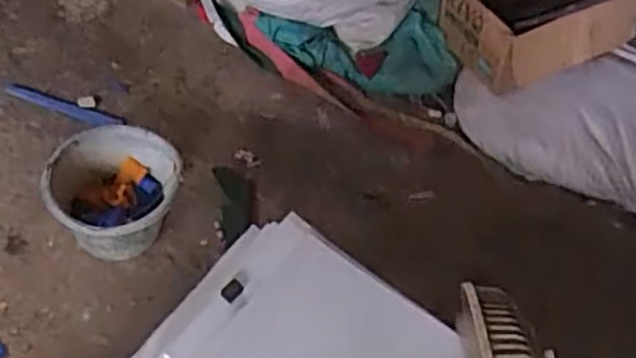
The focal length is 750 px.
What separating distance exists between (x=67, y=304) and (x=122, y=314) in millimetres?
99

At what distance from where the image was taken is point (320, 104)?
1.791m

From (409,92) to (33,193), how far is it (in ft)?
2.801

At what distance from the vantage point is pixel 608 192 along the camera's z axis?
5.500 feet

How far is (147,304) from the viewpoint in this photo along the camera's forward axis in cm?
138.8

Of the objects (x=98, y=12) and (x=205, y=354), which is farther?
(x=98, y=12)

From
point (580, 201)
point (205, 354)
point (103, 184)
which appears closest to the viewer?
point (205, 354)

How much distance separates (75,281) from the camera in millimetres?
1387

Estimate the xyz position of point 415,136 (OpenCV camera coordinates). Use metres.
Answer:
(0.230, -0.103, 1.780)

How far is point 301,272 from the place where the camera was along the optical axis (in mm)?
1034

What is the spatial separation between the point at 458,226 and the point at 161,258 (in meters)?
0.693

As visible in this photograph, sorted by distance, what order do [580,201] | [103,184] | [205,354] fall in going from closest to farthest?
[205,354] → [103,184] → [580,201]

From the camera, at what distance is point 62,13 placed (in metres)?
1.803

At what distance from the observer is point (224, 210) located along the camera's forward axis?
153.0cm

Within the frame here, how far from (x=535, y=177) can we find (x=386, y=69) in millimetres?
419

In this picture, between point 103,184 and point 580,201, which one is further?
point 580,201

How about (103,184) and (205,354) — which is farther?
(103,184)

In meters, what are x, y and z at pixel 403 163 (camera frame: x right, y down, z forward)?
(0.198, -0.039, 1.759)

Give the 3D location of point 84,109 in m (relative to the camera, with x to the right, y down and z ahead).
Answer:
(-0.511, -0.152, 1.620)

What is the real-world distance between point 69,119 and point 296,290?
0.830 meters

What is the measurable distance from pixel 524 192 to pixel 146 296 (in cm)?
87.9

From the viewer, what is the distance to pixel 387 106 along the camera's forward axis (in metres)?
1.768

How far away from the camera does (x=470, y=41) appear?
1685 mm
